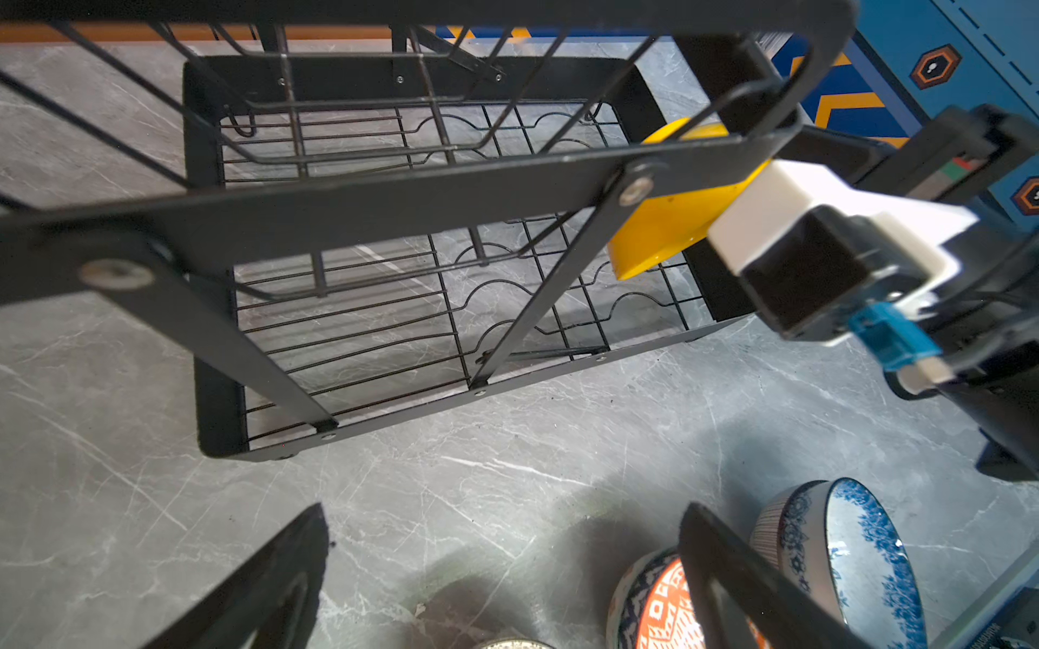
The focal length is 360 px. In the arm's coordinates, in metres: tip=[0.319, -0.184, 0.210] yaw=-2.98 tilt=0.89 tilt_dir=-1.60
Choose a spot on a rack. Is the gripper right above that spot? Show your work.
Rack: pixel (413, 181)
Where the gripper would land: (442, 501)
Error right in the picture ~ -0.028 m
Error up in the picture ~ 0.055 m
Picture right, in the arm's axes = (cos(yaw), sin(yaw)) = (cos(-2.98), sin(-2.98)) = (-0.987, -0.161)
Picture up, in the arm's axes = (-sin(yaw), cos(yaw)) = (0.161, -0.987)
Move = error right * picture right + error up * picture up = -0.028 * (-0.987, -0.161) + 0.055 * (0.161, -0.987) = (0.036, -0.050) m
Goal = tip + move = (0.319, -0.184) + (0.036, -0.050) = (0.355, -0.234) m
Distance to move = sqrt(0.036**2 + (-0.050)**2) = 0.062 m
Lined up (within 0.02 m)? 0.062 >= 0.02, so no
